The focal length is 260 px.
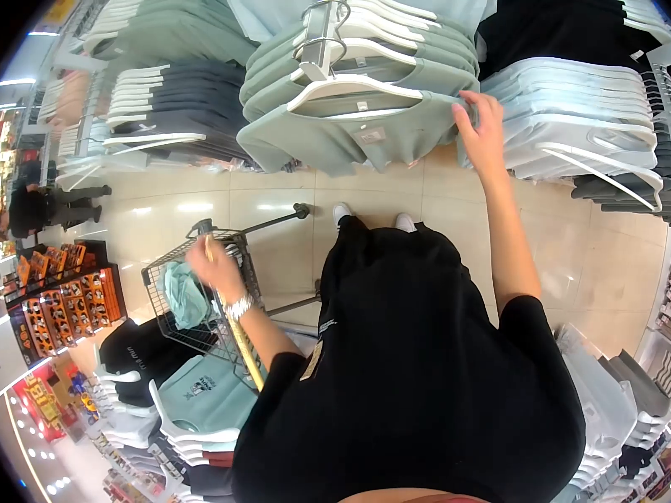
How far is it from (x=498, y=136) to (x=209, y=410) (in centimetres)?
115.1

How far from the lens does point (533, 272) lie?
12.36 inches

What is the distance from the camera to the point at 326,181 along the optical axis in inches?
55.93

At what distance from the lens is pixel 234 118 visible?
0.523 m

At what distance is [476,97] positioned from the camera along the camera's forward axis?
0.935 ft

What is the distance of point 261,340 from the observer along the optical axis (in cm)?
43.9

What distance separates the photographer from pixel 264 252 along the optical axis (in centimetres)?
165.4

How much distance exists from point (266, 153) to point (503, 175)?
18.97 inches

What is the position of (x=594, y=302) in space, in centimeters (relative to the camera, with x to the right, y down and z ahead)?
(194.6, 36.5, 117.2)

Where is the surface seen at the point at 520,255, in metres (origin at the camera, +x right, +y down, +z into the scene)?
(0.274, 0.004, 0.314)

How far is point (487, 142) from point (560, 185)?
1.275 meters

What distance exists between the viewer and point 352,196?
1.409 metres

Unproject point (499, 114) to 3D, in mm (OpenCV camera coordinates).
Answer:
(241, -212, 291)

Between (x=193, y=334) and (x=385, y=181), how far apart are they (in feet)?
4.128

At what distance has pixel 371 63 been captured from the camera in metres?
0.352

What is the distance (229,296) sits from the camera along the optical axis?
45.4 centimetres

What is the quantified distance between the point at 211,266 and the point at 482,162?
481 millimetres

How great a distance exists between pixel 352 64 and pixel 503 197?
320mm
